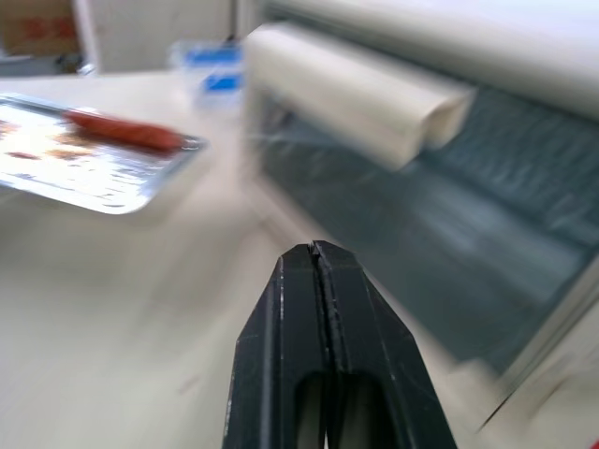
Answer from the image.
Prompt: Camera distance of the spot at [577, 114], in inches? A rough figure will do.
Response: 5

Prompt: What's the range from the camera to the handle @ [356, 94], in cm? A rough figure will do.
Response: 15

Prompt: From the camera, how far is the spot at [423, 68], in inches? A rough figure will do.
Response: 6

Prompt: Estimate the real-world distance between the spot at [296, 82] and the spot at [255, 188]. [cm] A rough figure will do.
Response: 15

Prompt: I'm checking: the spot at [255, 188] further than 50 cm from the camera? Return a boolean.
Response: false

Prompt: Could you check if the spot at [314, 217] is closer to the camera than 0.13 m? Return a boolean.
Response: false

